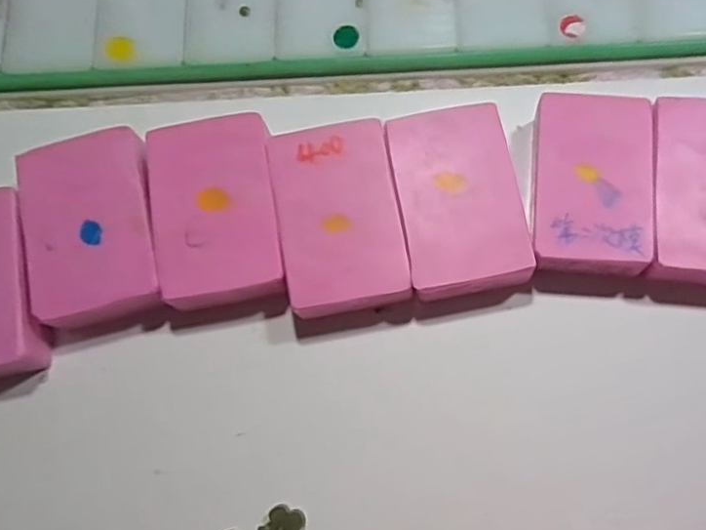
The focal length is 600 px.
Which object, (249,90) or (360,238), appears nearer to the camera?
(360,238)

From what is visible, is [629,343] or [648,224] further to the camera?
[629,343]

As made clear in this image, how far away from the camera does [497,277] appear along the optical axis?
0.214 metres

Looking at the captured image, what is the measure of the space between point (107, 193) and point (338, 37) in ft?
0.366

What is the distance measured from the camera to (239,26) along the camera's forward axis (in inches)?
10.71

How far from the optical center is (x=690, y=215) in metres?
0.206

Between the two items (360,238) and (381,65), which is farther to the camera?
(381,65)

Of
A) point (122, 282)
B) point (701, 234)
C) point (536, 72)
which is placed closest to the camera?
point (701, 234)

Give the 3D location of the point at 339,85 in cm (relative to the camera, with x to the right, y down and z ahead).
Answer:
(-0.3, -7.6, 26.7)

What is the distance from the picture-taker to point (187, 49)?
0.892ft

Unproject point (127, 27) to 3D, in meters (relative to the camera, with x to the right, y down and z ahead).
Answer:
(-0.092, -0.098, 0.279)

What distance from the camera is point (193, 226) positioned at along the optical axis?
233mm

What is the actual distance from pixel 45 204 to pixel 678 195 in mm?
236

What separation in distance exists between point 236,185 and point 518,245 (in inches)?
4.23

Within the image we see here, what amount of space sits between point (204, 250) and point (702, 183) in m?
0.186

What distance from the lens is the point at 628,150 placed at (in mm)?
218

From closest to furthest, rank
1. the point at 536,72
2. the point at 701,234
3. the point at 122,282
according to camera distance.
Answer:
the point at 701,234 → the point at 122,282 → the point at 536,72

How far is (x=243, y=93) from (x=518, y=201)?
0.129 m

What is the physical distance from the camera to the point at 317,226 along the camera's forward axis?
0.227m

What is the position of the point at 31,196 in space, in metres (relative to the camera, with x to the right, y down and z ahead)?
(-0.117, -0.024, 0.247)

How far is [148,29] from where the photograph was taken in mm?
276

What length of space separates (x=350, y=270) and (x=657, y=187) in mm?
118

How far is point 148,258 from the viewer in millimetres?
232
